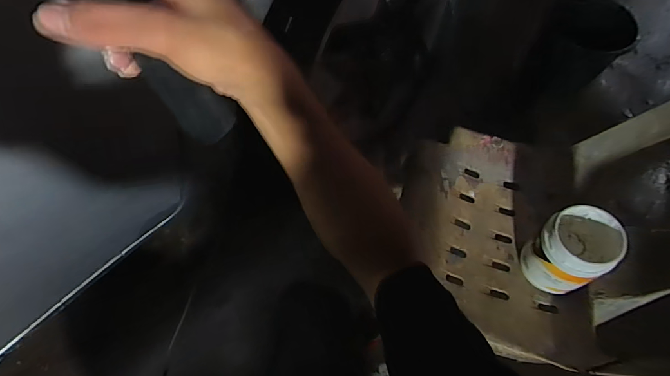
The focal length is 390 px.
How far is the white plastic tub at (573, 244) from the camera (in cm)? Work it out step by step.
Edges: (524, 277), (621, 223)
Real size ~ 16.4 cm
Apparent size = sqrt((621 - 524)**2 + (277 - 223)**2) = 111 px
Depth = focal length * real size / apparent size = 390 * 16.4 / 111 = 57.6 cm
